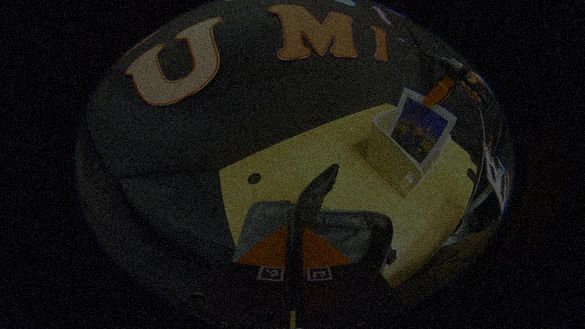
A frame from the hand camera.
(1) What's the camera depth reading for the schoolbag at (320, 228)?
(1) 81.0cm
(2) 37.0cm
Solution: (2) 37.0cm
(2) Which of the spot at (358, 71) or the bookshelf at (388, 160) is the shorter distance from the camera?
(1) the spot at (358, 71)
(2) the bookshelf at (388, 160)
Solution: (2) the bookshelf at (388, 160)
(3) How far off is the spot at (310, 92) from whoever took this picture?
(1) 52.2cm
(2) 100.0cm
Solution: (1) 52.2cm
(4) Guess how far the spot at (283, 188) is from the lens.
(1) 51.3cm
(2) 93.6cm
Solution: (1) 51.3cm
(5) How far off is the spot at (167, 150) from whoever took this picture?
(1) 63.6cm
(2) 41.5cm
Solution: (2) 41.5cm
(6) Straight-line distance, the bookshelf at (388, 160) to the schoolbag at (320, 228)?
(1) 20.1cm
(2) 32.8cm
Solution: (2) 32.8cm
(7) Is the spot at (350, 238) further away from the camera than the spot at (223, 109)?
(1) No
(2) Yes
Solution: (1) No
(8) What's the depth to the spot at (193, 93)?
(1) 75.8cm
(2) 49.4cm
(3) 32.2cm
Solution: (3) 32.2cm
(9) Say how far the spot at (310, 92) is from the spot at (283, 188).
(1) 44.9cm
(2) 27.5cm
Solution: (1) 44.9cm
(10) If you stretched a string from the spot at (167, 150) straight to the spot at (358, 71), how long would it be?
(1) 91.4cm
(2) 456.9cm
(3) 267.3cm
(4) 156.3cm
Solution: (1) 91.4cm
